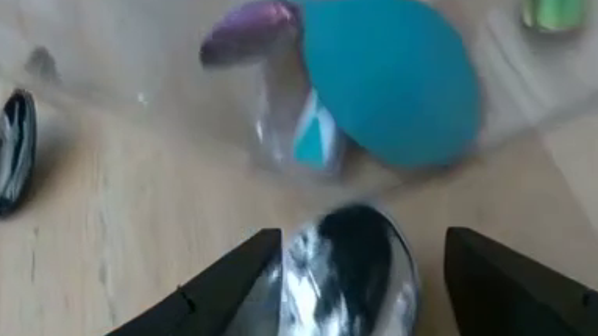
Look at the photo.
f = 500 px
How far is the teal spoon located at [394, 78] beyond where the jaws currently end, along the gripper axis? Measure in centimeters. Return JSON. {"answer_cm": 2.3}
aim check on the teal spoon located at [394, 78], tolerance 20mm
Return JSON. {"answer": false}
